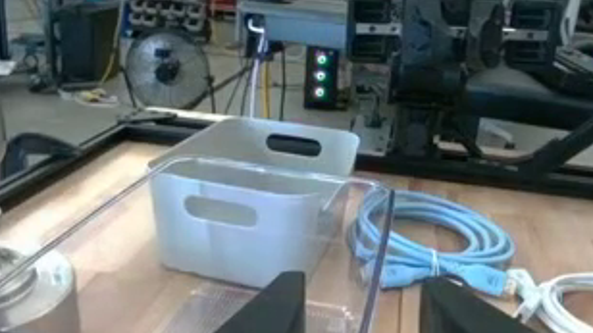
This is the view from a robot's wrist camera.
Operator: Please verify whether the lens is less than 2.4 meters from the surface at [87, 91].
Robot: no
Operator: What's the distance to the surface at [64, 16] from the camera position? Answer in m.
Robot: 3.67
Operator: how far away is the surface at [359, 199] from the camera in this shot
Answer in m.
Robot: 0.52
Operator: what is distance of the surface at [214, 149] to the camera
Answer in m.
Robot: 0.57
